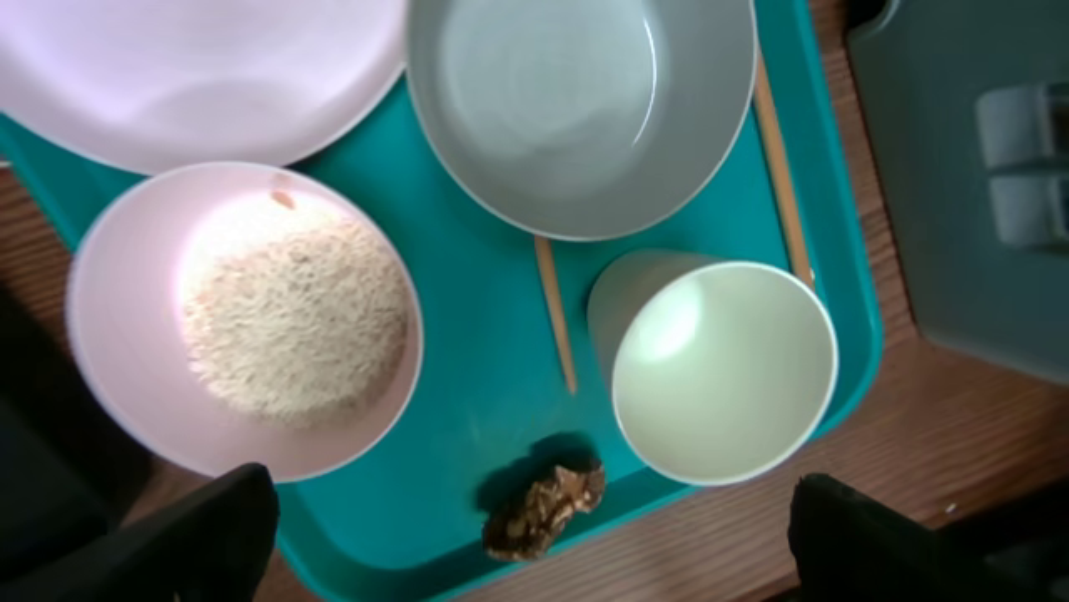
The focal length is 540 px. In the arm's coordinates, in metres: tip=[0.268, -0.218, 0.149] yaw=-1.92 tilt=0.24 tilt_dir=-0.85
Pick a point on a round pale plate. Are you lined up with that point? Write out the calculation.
Round pale plate: pixel (161, 84)
Spot straight below the gripper: (495, 293)
Offset right in the picture ≈ -0.127 m
Offset up in the picture ≈ 0.086 m
Picture right, in the arm's axes = (cos(yaw), sin(yaw)) = (cos(-1.92), sin(-1.92)) = (-0.342, -0.940)
Picture up, in the arm's axes = (-sin(yaw), cos(yaw)) = (0.940, -0.342)
Move = offset right × picture right + offset up × picture up = -0.127 × (-0.342, -0.940) + 0.086 × (0.940, -0.342) = (0.124, 0.090) m
Goal = tip + move = (0.268, -0.218) + (0.124, 0.090) = (0.392, -0.128) m
Length of the move = √(0.124² + 0.090²) = 0.153 m
Lined up (within 0.02 m)? 0.153 ≥ 0.02, so no
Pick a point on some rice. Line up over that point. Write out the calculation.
Rice: pixel (294, 303)
Spot straight below the gripper: (495, 293)
Offset right in the picture ≈ -0.082 m
Offset up in the picture ≈ 0.001 m
Picture right, in the arm's axes = (cos(yaw), sin(yaw)) = (cos(-1.92), sin(-1.92)) = (-0.342, -0.940)
Picture up, in the arm's axes = (-sin(yaw), cos(yaw)) = (0.940, -0.342)
Move = offset right × picture right + offset up × picture up = -0.082 × (-0.342, -0.940) + 0.001 × (0.940, -0.342) = (0.029, 0.077) m
Goal = tip + move = (0.268, -0.218) + (0.029, 0.077) = (0.297, -0.141) m
Length of the move = √(0.029² + 0.077²) = 0.082 m
Lined up before moving (within 0.02 m)? 0.082 ≥ 0.02, so no
